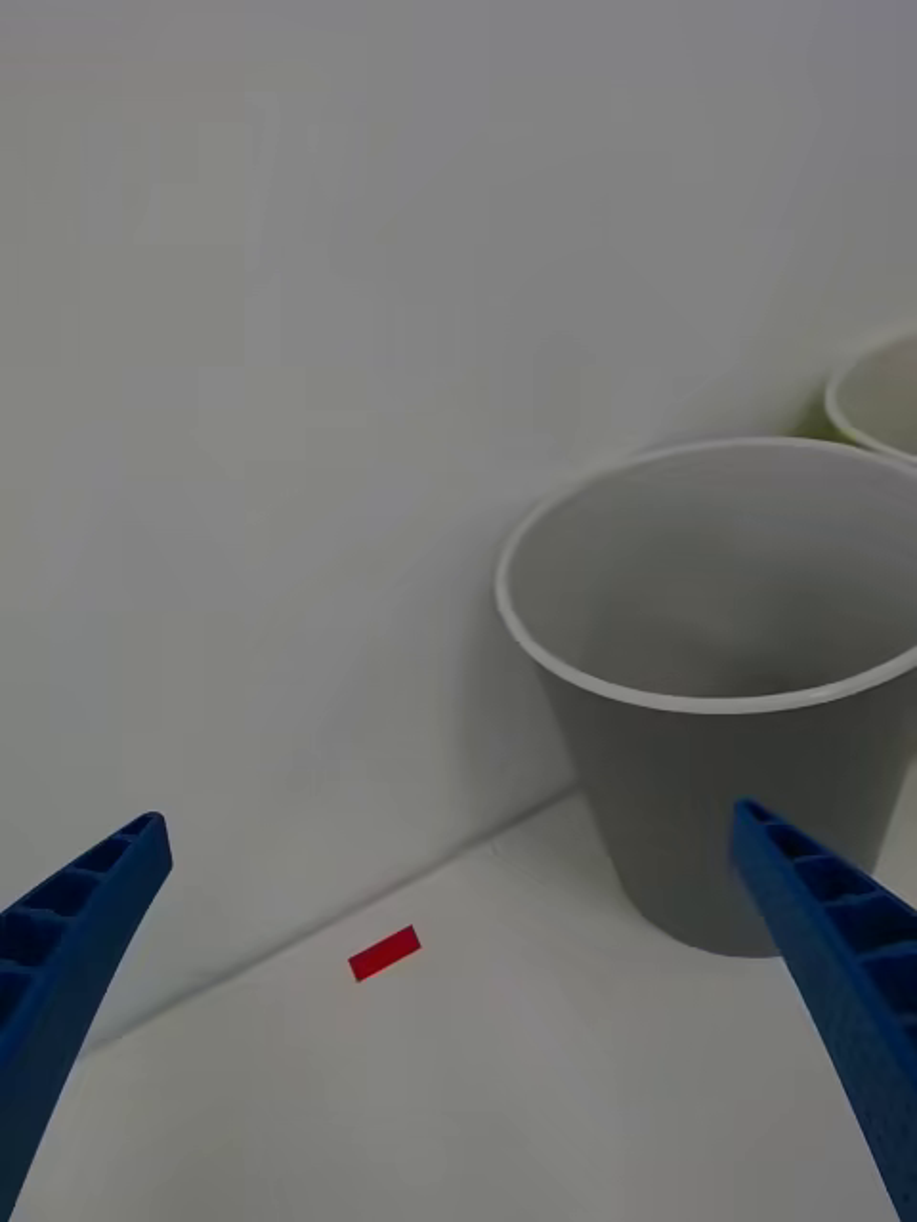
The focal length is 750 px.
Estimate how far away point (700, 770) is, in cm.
30.8
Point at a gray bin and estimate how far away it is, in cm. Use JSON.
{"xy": [736, 766], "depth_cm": 30.0}
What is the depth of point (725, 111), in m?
0.360
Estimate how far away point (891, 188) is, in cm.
41.6
